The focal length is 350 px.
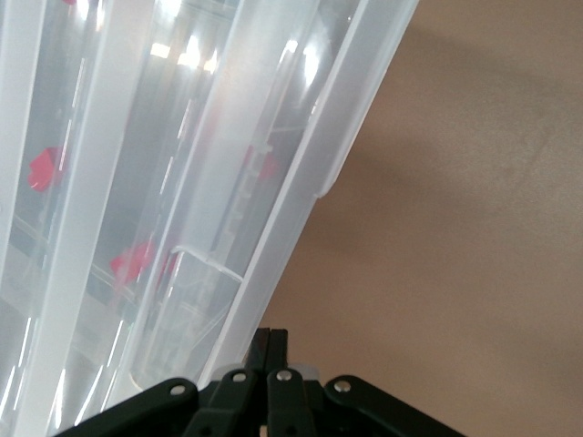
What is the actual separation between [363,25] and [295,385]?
13.2cm

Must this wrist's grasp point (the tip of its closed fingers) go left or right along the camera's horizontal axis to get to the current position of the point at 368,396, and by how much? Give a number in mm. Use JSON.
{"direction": "right", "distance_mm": 33}

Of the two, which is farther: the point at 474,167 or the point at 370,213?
the point at 370,213

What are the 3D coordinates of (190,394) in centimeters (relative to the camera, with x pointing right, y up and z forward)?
(-3.2, -5.4, 10.8)

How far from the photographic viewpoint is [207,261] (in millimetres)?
214

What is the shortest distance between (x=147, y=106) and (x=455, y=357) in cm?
30.9

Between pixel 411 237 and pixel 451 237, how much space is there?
32mm

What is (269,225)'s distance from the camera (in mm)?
164

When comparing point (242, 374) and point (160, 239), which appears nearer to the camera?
point (242, 374)

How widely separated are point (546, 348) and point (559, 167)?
0.475ft

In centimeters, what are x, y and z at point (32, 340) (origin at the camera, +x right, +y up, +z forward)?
(-16.9, -7.8, 22.5)

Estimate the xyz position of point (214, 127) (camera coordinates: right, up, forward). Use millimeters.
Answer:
(-43, 49, 189)

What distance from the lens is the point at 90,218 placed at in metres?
0.199

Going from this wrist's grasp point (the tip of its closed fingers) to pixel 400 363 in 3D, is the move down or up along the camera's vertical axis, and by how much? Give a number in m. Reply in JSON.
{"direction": "down", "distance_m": 0.073}

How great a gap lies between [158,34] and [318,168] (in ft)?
0.358

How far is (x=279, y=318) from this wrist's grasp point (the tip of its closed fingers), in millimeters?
198

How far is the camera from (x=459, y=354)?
1.002ft

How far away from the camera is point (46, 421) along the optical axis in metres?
0.240

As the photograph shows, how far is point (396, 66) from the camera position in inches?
11.01

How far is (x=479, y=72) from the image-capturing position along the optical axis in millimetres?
262

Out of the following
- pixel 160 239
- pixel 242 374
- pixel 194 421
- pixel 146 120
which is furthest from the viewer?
pixel 160 239

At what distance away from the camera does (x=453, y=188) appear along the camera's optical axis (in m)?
0.283

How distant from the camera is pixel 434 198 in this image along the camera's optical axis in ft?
0.949

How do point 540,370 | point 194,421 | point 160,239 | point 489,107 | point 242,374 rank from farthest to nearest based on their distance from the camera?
point 540,370 > point 489,107 > point 160,239 > point 242,374 > point 194,421

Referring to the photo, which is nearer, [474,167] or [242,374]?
[242,374]

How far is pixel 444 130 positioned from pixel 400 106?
0.040 meters

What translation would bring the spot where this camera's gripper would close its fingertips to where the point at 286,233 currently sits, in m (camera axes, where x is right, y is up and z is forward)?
(0.007, 0.053, 0.003)
